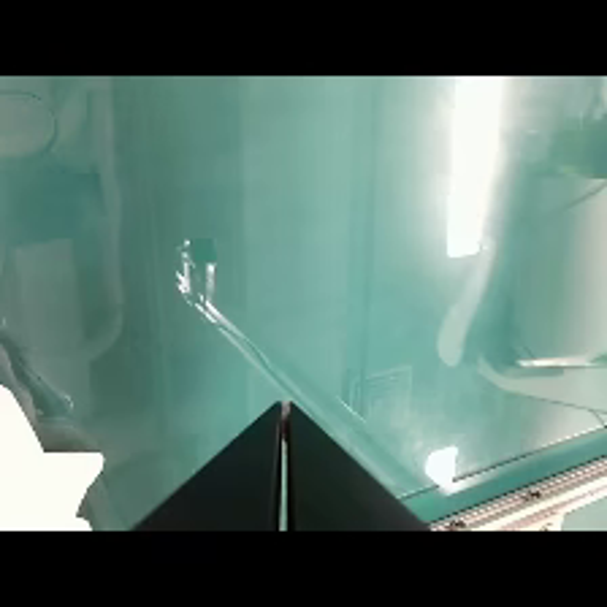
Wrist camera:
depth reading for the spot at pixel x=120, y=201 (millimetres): 265
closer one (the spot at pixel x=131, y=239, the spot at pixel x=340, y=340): spot at pixel x=131, y=239
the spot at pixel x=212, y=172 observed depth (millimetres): 277
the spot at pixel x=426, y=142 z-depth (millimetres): 316
